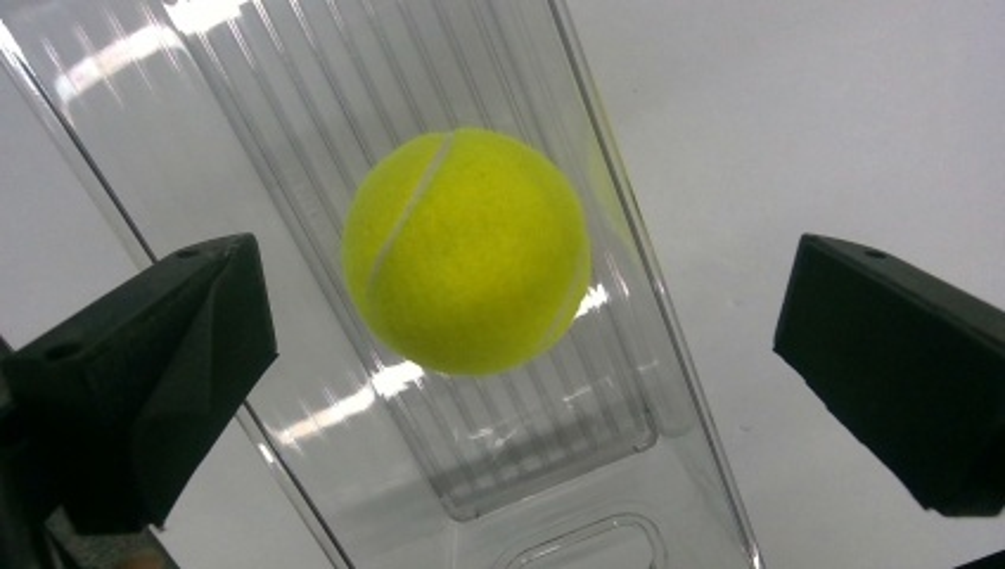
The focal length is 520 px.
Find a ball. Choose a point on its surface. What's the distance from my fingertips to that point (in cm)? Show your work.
Where the fingertips would meet: pixel (525, 262), depth ≈ 10.8 cm
Ball: pixel (465, 252), depth ≈ 11.4 cm
Ahead = object depth - fingertip depth = 11.4 - 10.8 = 0.6 cm
Right of the fingertips ≈ -1.3 cm
Down from the fingertips ≈ -0.3 cm
Total distance = sqrt(ahead^2 + right^2 + down^2) = sqrt(0.6^2 + (-1.3)^2 + (-0.3)^2) = 1.5 cm
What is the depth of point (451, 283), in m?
0.116
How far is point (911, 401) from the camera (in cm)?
6.7
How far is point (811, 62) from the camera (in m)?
0.173
